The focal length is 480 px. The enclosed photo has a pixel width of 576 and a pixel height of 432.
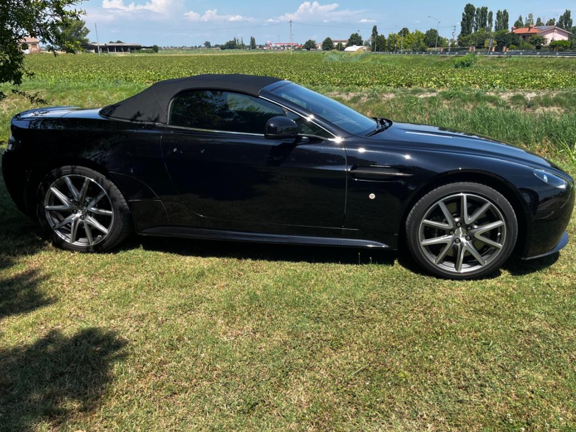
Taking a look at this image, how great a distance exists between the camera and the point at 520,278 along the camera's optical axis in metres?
3.76

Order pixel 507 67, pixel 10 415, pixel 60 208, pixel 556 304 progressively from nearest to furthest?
1. pixel 10 415
2. pixel 556 304
3. pixel 60 208
4. pixel 507 67

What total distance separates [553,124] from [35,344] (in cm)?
951

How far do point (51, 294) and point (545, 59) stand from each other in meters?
48.8

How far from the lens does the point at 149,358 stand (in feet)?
9.09

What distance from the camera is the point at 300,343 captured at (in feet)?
9.56

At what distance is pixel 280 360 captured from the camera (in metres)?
2.75

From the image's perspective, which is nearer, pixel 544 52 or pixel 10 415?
pixel 10 415

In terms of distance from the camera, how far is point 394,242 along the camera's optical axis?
3.81m

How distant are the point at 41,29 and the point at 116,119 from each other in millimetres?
1276

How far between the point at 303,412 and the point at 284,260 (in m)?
1.87

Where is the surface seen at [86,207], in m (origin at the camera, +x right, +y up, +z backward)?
(-1.75, 0.07, -4.14)

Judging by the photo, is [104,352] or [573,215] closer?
[104,352]

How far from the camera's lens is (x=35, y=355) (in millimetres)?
2768

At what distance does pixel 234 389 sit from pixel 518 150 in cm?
311

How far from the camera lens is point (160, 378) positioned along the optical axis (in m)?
2.61

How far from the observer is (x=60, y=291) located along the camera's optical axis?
140 inches

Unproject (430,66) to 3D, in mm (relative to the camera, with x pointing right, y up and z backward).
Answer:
(14036, 14782, -46738)

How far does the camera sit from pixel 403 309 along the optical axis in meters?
3.30

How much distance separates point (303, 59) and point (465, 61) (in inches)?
733

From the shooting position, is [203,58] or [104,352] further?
[203,58]

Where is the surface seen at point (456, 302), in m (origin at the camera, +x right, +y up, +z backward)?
(1.20, -0.62, -3.39)

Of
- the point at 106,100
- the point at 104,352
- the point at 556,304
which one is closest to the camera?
the point at 104,352
